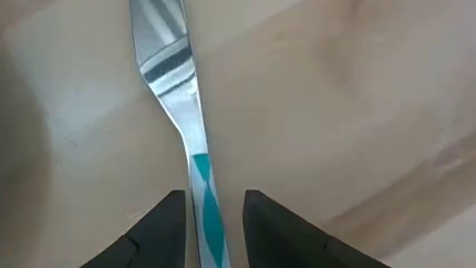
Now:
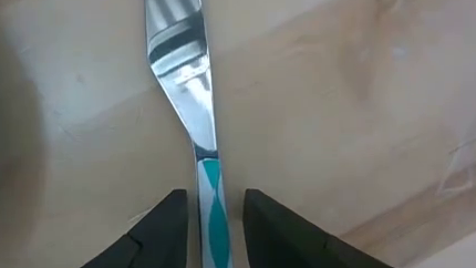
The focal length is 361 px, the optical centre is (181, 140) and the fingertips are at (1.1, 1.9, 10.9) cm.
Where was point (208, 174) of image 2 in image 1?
[199, 167]
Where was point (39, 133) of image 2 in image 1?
[42, 142]
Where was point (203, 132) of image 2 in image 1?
[194, 131]
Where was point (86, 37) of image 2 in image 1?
[80, 52]
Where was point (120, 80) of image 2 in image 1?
[113, 88]
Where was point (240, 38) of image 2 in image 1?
[223, 37]
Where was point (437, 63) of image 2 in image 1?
[415, 48]
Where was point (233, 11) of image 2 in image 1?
[213, 14]
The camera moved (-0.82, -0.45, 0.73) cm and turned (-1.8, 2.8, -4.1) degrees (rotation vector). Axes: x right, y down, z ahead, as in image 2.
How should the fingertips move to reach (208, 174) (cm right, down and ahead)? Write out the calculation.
Match in image 1: (199, 167)
Lens distortion: small
Corrected for the turn = (199, 167) rotated by (1.8, -2.8, 4.1) degrees = (180, 156)
Parallax in x = 180 - 208 = -28 px
Pixels from centre = 180 - 181 = -1 px
Depth = (focal length * move right - pixels from centre * move ahead) / parallax = (361 * (-0.82) - (-1) * 0.73) / (-28) = (-296.02 - (-0.73)) / (-28) = -295.29 / (-28) = 10.5 cm
Right of the camera = (x - centre x) * depth / focal length = (208 - 181) * 10.5 / 361 = 0.8 cm
Down from the camera = (y - centre y) * depth / focal length = (174 - 140) * 10.5 / 361 = 1.0 cm
From the fingertips = (right, down, depth) - fingertips = (0.8, 1.0, 10.5) - (1.1, 1.9, 10.9) = (-0.3, -0.9, -0.4) cm
Between the fingers? yes
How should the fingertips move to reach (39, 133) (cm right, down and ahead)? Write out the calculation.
Match in image 1: (42, 142)
Lens distortion: small
Corrected for the turn = (42, 142) rotated by (1.8, -2.8, 4.1) degrees = (22, 120)
Parallax in x = 22 - 39 = -17 px
Pixels from centre = 22 - 181 = -159 px
Depth = (focal length * move right - pixels from centre * move ahead) / parallax = (361 * (-0.82) - (-159) * 0.73) / (-17) = (-296.02 - (-116.07)) / (-17) = -179.95 / (-17) = 10.6 cm
Right of the camera = (x - centre x) * depth / focal length = (39 - 181) * 10.6 / 361 = -4.2 cm
Down from the camera = (y - centre y) * depth / focal length = (133 - 140) * 10.6 / 361 = -0.2 cm
From the fingertips = (right, down, depth) - fingertips = (-4.2, -0.2, 10.6) - (1.1, 1.9, 10.9) = (-5.3, -2.1, -0.3) cm
Between the fingers? no
